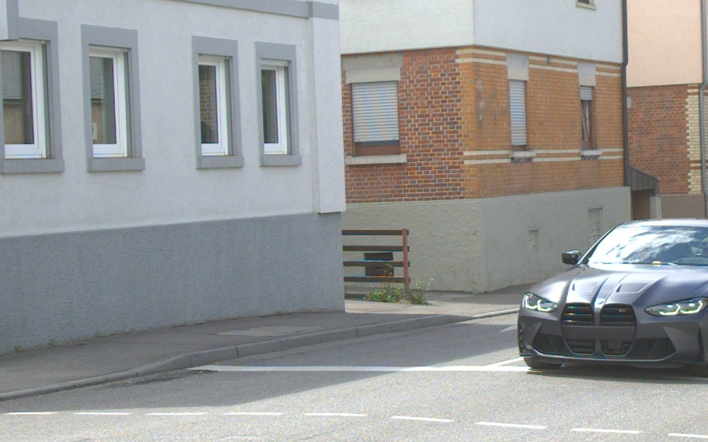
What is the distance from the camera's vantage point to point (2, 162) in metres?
18.6

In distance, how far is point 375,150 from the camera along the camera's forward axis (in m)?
32.1

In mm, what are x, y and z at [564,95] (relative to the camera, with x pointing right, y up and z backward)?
(4094, 2414, -34436)

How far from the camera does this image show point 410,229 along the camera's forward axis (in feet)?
104

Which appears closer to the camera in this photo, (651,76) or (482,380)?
(482,380)

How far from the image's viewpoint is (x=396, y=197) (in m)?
31.9

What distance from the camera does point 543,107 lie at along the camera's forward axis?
110 ft

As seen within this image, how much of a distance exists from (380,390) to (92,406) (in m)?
2.47

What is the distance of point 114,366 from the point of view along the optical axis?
17.9 m

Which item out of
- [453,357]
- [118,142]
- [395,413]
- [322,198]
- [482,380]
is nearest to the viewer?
[395,413]

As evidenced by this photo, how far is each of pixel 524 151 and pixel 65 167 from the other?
14532 millimetres

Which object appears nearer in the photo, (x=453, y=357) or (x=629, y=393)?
(x=629, y=393)

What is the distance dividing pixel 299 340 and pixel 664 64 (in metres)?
26.7

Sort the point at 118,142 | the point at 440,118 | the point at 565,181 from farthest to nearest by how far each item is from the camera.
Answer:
the point at 565,181 > the point at 440,118 > the point at 118,142

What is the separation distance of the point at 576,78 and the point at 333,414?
22574 mm

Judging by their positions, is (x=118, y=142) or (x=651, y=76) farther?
(x=651, y=76)

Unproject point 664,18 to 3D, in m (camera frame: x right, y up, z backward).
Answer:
(7.86, 5.10, -44.99)

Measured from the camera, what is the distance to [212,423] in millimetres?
13067

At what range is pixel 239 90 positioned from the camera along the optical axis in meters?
23.3

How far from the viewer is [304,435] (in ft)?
39.7

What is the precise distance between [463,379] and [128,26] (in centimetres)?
692

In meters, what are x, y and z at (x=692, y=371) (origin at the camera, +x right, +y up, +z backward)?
(2.99, -1.32, -15.63)

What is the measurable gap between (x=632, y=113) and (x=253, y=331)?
18.6 meters
